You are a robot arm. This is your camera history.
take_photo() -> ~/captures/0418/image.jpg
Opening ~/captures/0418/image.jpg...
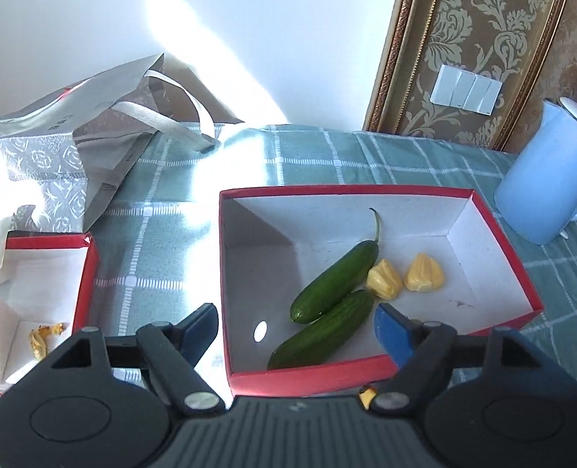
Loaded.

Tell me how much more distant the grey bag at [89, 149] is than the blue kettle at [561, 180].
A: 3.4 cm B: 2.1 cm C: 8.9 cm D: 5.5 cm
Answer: C
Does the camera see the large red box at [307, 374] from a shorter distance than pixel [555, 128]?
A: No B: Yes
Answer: B
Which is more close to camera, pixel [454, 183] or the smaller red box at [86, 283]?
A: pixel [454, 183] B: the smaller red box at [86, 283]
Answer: B
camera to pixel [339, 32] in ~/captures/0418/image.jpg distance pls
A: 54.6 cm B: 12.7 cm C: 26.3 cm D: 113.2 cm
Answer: A
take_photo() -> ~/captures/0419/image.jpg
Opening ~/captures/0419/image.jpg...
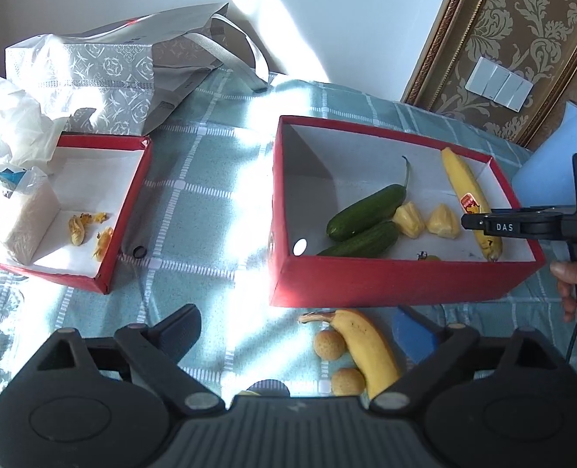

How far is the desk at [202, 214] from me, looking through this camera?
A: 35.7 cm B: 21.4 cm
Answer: A
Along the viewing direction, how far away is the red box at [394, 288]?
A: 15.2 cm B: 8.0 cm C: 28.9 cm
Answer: C
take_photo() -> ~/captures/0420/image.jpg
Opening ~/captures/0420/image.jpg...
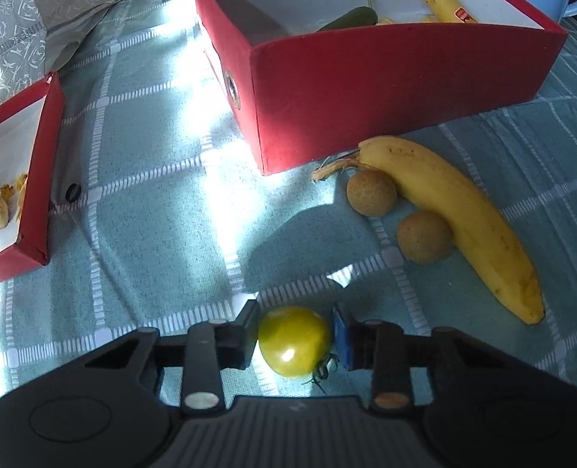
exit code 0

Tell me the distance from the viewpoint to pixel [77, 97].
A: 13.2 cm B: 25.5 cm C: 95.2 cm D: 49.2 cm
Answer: B
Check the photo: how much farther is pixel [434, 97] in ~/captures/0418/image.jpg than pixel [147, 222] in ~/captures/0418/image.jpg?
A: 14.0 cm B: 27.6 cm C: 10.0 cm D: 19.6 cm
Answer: D
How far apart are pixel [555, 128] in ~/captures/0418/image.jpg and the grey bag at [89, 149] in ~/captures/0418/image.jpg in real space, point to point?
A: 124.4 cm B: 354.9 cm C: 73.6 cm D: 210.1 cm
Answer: C
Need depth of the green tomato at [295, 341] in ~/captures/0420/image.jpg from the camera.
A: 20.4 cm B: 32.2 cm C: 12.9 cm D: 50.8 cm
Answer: C
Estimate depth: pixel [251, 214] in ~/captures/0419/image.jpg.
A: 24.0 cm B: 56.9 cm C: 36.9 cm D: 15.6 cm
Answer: C
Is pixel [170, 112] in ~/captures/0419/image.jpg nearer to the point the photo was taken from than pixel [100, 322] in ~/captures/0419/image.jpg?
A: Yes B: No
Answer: B
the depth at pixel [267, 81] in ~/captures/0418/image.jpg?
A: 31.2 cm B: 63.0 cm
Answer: B
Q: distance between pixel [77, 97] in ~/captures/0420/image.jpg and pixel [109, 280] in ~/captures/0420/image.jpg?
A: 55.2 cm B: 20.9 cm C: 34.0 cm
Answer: B
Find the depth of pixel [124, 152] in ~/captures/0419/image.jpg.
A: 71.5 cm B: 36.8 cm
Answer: B
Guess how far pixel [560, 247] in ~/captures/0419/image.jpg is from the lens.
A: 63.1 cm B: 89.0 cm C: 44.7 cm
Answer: C
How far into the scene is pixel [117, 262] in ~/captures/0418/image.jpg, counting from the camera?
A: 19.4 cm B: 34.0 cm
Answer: B
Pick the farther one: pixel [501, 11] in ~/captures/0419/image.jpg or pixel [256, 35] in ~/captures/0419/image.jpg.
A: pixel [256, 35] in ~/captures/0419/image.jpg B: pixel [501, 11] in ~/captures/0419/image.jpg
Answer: A
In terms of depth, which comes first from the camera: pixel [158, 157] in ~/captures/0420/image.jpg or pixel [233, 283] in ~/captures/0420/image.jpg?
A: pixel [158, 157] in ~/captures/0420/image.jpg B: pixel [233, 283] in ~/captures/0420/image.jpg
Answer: B
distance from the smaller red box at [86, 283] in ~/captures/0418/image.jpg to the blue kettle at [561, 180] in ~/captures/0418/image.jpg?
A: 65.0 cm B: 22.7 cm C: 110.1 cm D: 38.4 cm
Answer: A
